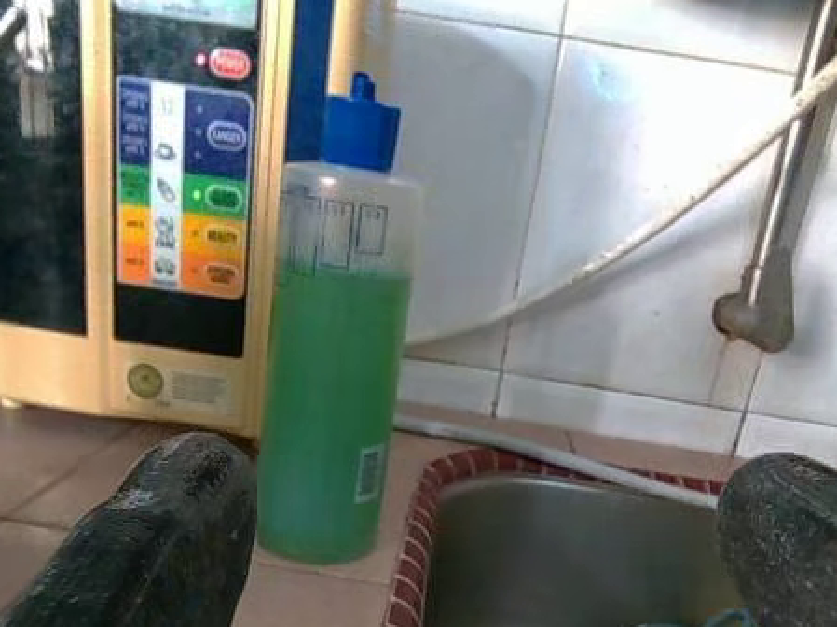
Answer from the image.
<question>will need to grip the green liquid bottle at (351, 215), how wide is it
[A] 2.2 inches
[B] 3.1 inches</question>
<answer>[A] 2.2 inches</answer>
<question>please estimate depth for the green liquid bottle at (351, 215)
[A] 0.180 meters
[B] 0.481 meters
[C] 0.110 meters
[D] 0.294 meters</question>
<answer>[D] 0.294 meters</answer>
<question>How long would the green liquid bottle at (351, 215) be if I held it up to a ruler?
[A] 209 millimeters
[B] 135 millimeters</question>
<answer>[A] 209 millimeters</answer>
